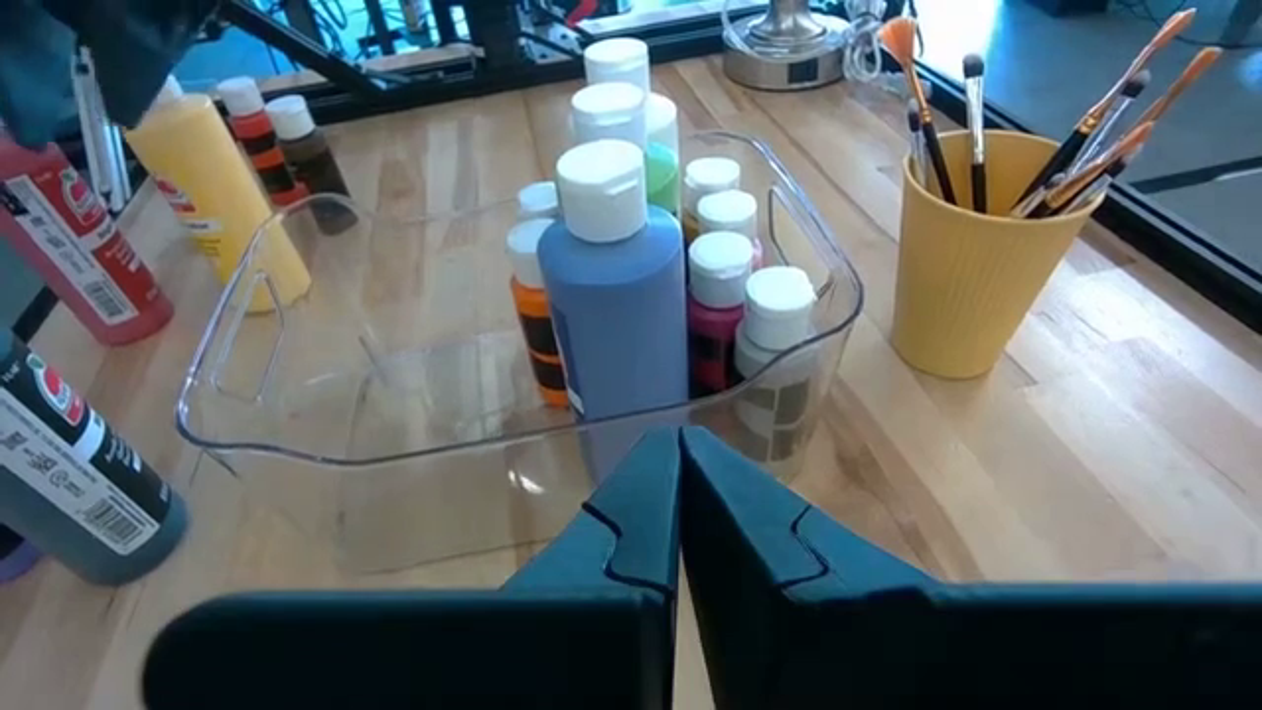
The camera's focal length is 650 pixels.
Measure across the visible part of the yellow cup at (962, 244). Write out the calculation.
Real span ≈ 12.0 cm
Edges: (896, 348), (1032, 136)
Span in the image = √((1032 - 896)² + (348 - 136)²) = 252 px
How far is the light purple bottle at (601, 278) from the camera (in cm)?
21.8
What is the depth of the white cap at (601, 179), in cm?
20.8
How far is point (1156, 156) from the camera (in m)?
1.920
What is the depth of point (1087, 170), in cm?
23.1
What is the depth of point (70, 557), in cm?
28.1
